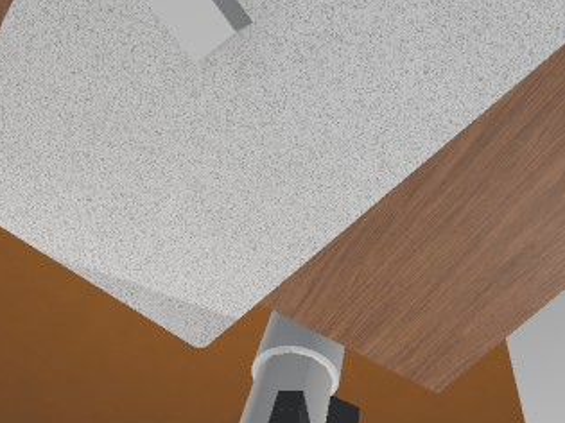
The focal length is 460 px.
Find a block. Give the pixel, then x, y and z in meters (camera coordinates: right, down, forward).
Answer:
[194, 4], at (-0.043, -0.113, 0.302)

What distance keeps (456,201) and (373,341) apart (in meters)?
0.17

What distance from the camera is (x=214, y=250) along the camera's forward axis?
432mm

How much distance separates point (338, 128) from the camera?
35.1 centimetres

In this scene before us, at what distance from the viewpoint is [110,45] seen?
367mm

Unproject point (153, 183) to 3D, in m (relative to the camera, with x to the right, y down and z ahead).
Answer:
(-0.096, -0.018, 0.412)

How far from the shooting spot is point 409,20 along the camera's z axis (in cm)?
30.6

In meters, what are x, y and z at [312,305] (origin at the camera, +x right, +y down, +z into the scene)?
(0.031, 0.091, 0.440)

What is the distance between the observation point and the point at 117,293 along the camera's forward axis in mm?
482

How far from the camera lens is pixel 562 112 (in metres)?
0.30

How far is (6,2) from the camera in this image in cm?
37.3

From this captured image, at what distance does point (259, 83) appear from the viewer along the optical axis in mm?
351
